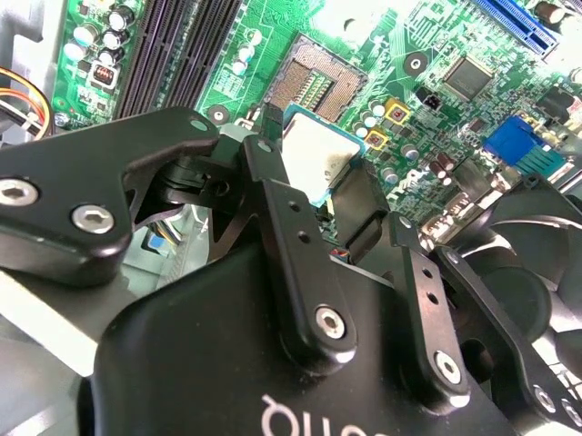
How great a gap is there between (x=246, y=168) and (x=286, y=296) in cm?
4.6

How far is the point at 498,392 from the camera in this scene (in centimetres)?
9.3

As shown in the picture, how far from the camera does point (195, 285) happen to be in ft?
0.219

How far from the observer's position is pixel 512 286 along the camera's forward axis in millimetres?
154

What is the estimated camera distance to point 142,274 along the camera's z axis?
29.3 centimetres

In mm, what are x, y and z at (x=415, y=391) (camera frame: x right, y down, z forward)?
(25, 35, 71)

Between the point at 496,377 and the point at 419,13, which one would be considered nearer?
the point at 496,377

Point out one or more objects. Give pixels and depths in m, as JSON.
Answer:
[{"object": "cpu", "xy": [315, 155], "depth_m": 0.153}, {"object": "green motherboard", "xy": [455, 35], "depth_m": 0.174}, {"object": "bare black-framed socket", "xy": [315, 84], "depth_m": 0.184}]

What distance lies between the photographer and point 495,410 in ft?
0.267

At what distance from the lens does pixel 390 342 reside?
8.0 cm

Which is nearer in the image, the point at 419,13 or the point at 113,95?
the point at 419,13

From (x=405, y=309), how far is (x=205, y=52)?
14.9 cm

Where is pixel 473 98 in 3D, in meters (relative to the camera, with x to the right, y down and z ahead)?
(0.100, -0.065, 0.195)

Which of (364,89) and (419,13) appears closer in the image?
(419,13)

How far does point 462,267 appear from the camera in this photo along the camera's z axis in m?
0.124

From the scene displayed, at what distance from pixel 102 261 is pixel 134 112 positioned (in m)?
0.152

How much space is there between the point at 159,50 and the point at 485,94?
0.557 feet

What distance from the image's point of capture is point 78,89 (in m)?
0.186
